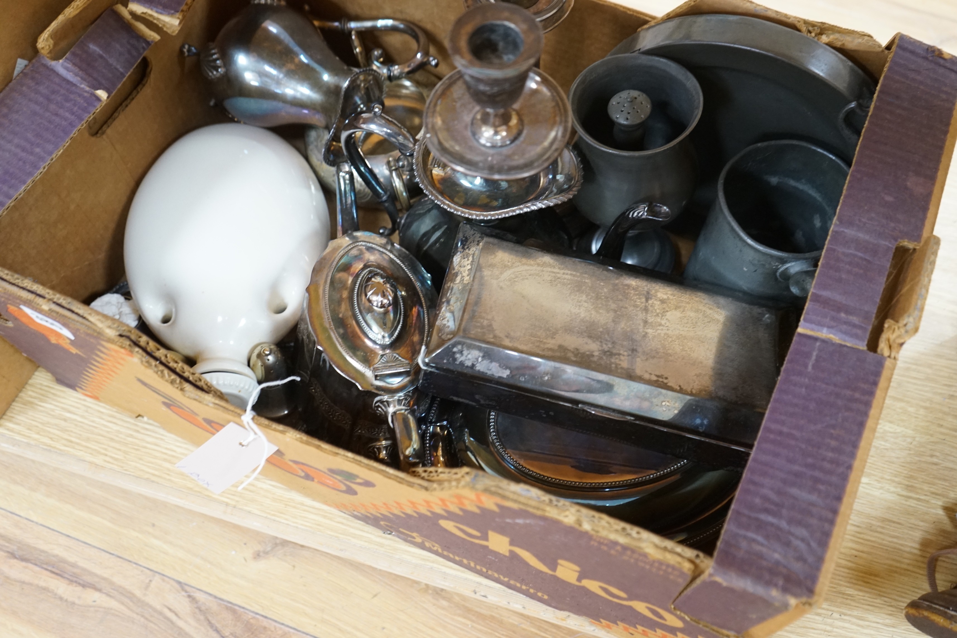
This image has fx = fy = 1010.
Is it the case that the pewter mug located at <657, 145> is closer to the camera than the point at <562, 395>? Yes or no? no
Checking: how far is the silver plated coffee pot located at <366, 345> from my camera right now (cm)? 58.2 centimeters
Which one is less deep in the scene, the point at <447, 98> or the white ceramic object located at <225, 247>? the point at <447, 98>
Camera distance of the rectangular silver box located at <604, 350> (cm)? 55.4 centimeters
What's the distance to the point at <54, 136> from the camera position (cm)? 55.9 centimeters
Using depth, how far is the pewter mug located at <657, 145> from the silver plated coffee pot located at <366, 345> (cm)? 22.5 centimeters
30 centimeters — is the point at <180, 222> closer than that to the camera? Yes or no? no
